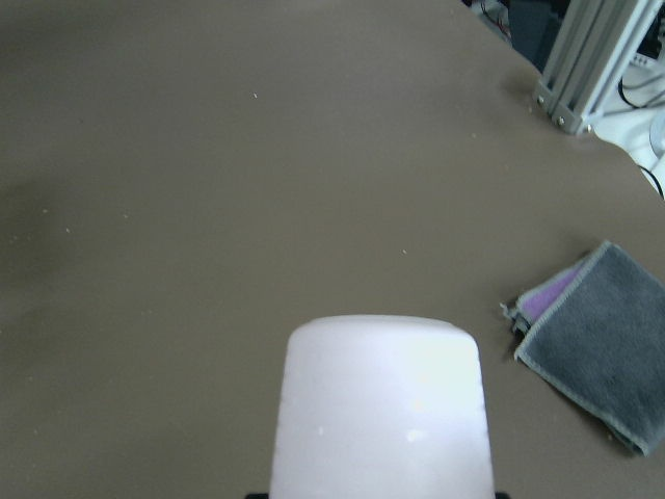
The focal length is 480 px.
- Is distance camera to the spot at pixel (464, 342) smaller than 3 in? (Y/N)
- N.
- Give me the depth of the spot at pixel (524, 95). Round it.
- 21 in.
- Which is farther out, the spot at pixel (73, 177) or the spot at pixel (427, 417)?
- The spot at pixel (73, 177).
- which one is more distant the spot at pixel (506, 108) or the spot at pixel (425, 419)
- The spot at pixel (506, 108).
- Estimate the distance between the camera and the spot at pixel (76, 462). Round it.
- 13 in.
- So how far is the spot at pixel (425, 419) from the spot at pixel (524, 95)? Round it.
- 20 in.
